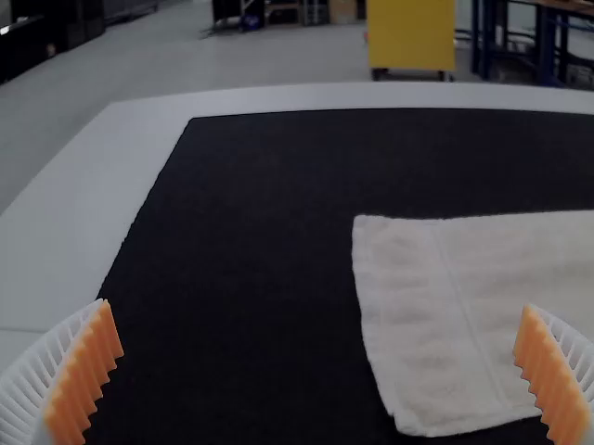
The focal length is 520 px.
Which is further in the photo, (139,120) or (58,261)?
(139,120)

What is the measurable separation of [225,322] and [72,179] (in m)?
0.38

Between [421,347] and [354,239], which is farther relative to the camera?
[354,239]

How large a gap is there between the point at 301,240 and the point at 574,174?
1.208 feet

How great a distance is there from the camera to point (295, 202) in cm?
53.3

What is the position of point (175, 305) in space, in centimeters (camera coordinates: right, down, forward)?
(-11.7, 6.0, 39.9)

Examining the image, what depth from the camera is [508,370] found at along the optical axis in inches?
12.33

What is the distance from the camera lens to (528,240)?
1.492 feet

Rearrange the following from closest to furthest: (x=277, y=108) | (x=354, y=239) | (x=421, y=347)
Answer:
(x=421, y=347) < (x=354, y=239) < (x=277, y=108)

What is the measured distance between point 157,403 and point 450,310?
0.744 feet

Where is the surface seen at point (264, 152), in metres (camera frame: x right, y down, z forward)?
(-0.070, -0.101, 0.646)

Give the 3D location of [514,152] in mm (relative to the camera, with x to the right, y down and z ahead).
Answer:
(258, -105, 629)

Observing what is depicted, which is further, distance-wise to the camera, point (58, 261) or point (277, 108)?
point (277, 108)

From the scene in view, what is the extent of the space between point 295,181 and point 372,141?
0.483 ft

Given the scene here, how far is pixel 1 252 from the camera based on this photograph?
46.8cm

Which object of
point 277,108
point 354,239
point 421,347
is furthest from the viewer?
point 277,108

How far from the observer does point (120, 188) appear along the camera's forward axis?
1.893 feet

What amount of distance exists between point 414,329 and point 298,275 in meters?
0.12

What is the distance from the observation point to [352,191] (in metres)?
0.55

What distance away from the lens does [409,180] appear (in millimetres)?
568

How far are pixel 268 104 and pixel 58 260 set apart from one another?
468mm

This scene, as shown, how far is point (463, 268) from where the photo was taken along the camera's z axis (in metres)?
0.42

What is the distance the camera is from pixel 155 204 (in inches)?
21.34
